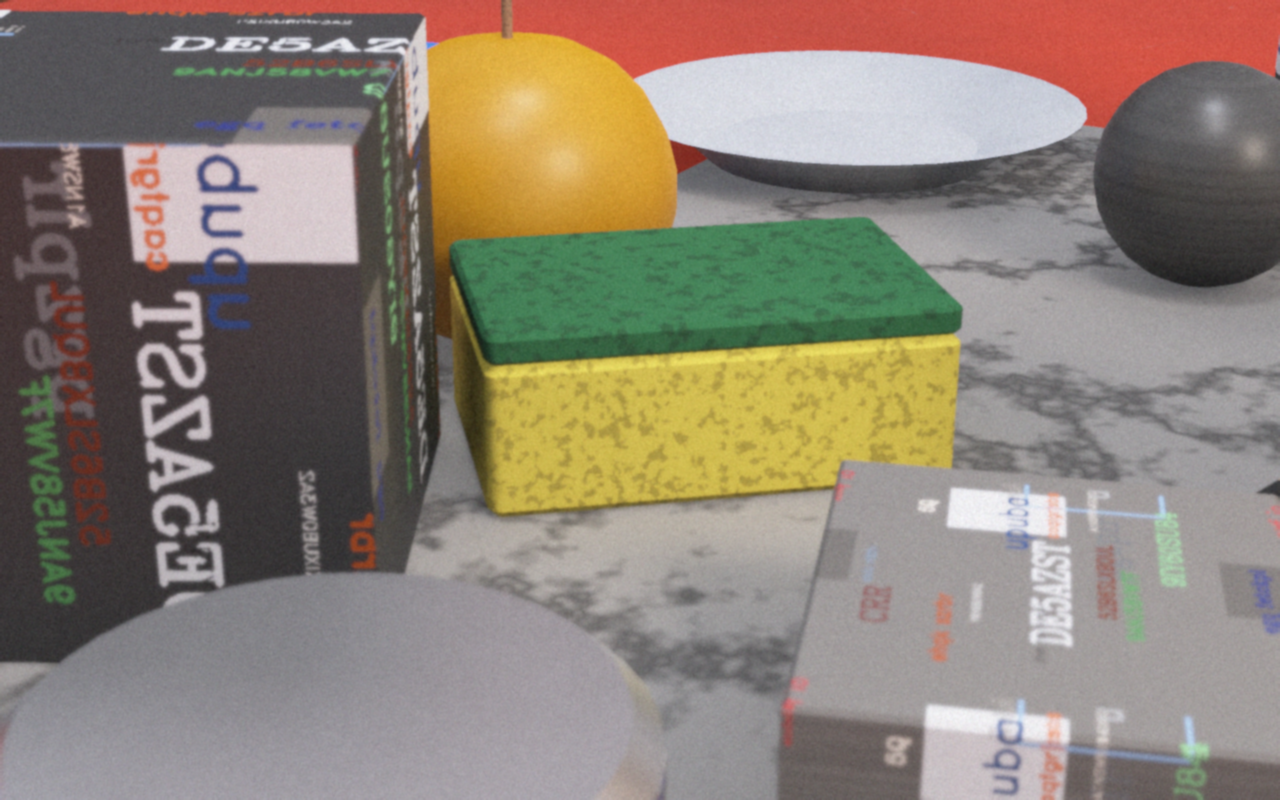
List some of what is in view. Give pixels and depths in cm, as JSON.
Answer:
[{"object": "sponge", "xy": [696, 362], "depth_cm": 37.0}]

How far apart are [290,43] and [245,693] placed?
0.144m

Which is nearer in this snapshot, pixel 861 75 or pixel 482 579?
pixel 482 579

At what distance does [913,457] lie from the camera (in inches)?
15.24

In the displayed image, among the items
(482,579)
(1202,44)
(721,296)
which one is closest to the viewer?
(482,579)

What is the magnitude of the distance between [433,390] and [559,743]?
0.168 m

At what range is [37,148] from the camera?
29.0 centimetres

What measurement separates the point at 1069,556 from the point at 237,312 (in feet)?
0.433

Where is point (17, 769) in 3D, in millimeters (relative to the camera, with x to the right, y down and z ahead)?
(-74, 44, 232)

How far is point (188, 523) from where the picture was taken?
1.029ft

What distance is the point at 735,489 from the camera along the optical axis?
1.253ft

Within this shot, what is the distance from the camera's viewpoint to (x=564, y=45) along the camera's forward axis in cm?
44.2

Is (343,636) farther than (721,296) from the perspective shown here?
No

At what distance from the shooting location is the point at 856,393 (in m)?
0.379

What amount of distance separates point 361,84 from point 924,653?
0.132 m

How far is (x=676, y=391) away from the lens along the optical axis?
371 millimetres

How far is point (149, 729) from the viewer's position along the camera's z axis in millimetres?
241

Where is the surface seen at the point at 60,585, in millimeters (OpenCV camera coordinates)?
(-94, 30, 318)
